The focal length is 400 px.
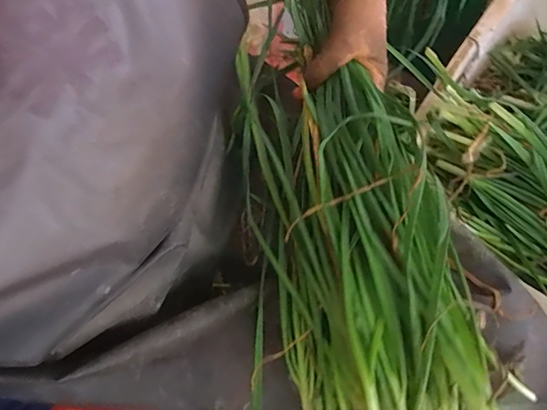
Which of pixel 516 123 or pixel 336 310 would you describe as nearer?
pixel 336 310

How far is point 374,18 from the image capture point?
1.192 feet

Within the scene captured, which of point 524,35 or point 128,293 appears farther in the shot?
point 524,35

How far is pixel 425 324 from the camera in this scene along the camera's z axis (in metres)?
0.258

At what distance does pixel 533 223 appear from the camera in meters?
0.413

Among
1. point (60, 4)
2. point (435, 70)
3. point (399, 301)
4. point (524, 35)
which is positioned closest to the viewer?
point (60, 4)

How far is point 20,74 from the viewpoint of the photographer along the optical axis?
0.644 feet

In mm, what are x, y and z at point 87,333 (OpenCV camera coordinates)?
(-136, 96, 313)

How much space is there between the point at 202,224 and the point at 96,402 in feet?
0.586

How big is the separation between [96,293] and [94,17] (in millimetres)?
159

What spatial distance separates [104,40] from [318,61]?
214 mm

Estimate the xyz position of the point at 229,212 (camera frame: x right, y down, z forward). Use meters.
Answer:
(-0.040, 0.008, 0.390)

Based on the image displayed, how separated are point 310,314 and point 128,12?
0.759 ft

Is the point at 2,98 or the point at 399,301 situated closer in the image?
the point at 2,98

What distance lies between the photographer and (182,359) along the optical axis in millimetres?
386

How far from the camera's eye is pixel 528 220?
41.6 centimetres

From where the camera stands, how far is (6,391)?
0.333 metres

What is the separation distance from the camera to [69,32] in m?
0.200

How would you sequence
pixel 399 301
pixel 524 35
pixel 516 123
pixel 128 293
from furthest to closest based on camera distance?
pixel 524 35
pixel 516 123
pixel 128 293
pixel 399 301

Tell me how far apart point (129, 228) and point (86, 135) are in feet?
0.197

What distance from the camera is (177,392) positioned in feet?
1.272

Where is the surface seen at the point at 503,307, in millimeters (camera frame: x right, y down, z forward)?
(179, 80, 292)

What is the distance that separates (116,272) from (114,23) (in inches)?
5.71
